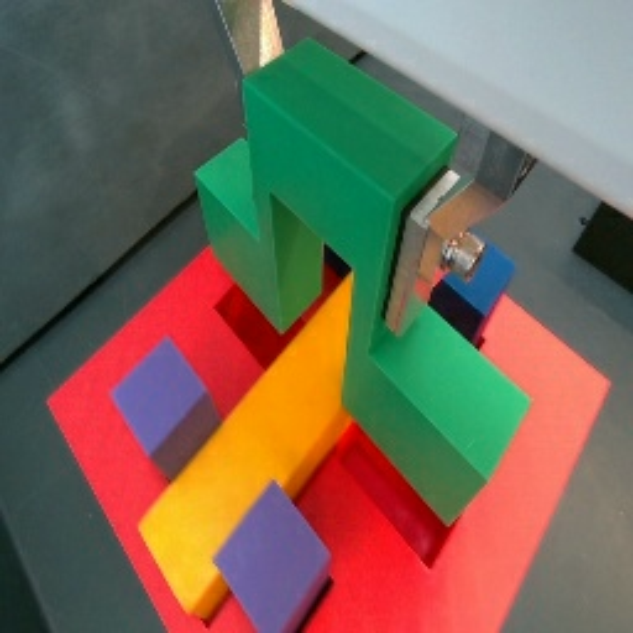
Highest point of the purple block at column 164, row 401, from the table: 4.3 inches
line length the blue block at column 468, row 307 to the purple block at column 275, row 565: 4.6 inches
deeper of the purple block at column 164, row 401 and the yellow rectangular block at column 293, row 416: the yellow rectangular block
